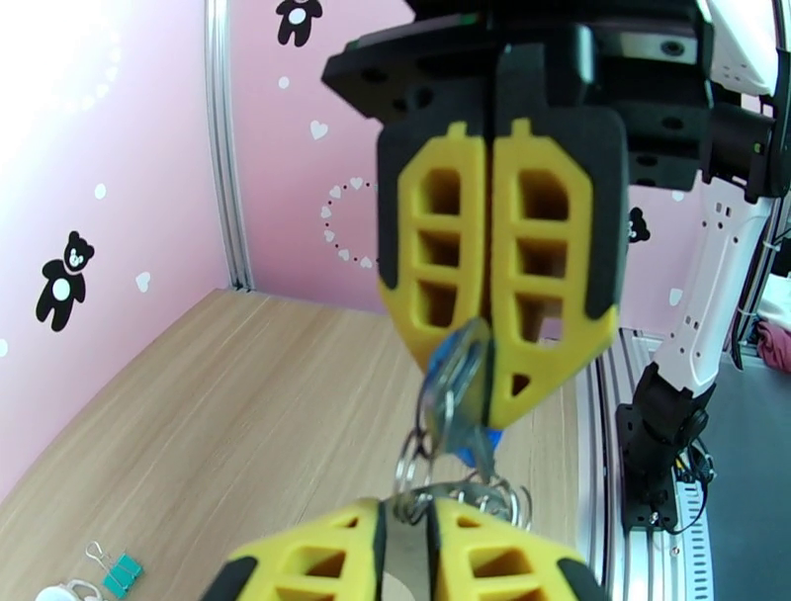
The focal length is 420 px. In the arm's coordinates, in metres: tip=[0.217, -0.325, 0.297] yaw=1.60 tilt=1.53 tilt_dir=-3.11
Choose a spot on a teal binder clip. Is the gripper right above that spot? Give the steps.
Teal binder clip: at (122, 572)
Spot straight below the gripper: (416, 513)
Gap right in the picture ≈ -0.293 m
Gap up in the picture ≈ 0.044 m, after correcting for the viewing angle (in raw pixels, the point is below the landing spot)
Picture right, in the arm's axes = (cos(yaw), sin(yaw)) = (cos(1.60), sin(1.60)) = (-0.029, 1.000)
Picture up, in the arm's axes = (-sin(yaw), cos(yaw)) = (-1.000, -0.029)
Move = gap right × picture right + gap up × picture up = -0.293 × (-0.029, 1.000) + 0.044 × (-1.000, -0.029) = (-0.036, -0.294) m
Goal = tip + move = (0.217, -0.325) + (-0.036, -0.294) = (0.181, -0.619) m
Length of the move = √((-0.036)² + (-0.294)²) = 0.296 m
Lined up (within 0.02 m)? 0.296 ≥ 0.02, so no
